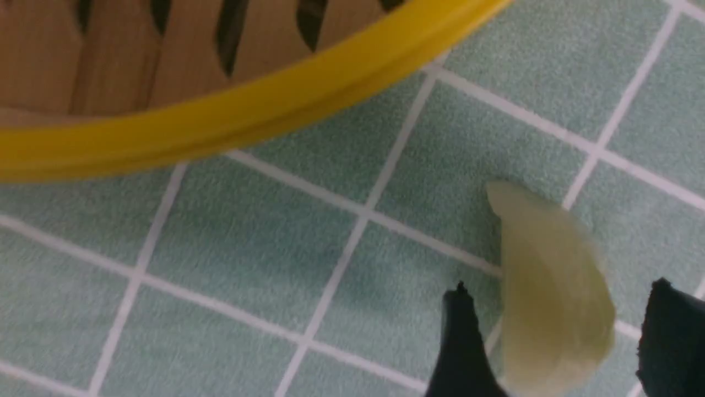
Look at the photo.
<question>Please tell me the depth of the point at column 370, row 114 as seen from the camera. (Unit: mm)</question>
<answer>135 mm.</answer>
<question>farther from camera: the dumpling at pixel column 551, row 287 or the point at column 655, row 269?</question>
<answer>The point at column 655, row 269.</answer>
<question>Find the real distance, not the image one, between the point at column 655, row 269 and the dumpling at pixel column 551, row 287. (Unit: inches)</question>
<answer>1.9 in.</answer>
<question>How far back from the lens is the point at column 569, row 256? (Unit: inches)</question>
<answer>5.0 in.</answer>
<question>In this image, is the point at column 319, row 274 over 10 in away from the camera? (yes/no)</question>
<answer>No.</answer>
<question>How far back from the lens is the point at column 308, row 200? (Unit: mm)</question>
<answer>140 mm.</answer>
